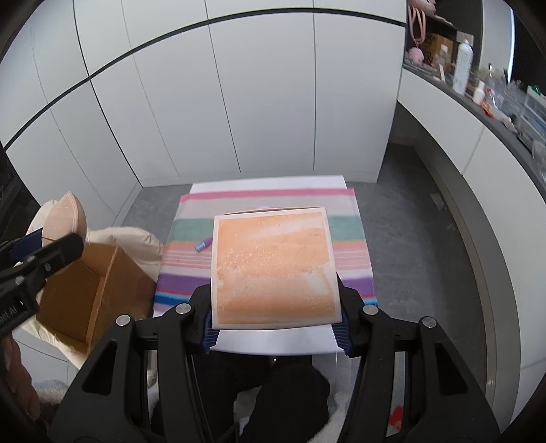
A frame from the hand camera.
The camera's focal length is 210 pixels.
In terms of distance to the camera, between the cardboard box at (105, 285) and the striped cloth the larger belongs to the striped cloth.
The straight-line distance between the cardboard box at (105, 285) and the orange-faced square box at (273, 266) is 43.6 cm.
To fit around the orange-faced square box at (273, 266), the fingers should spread 4.9 cm.
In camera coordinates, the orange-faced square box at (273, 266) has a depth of 8.0 cm.
